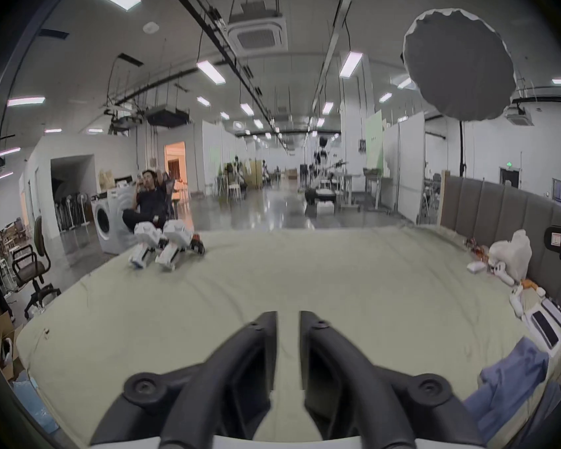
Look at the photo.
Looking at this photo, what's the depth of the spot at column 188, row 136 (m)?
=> 6.003 m
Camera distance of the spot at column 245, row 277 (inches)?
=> 23.4 in
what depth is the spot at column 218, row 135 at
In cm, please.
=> 639.3 cm
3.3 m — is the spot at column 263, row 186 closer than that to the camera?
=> no
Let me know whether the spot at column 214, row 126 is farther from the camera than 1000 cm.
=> no
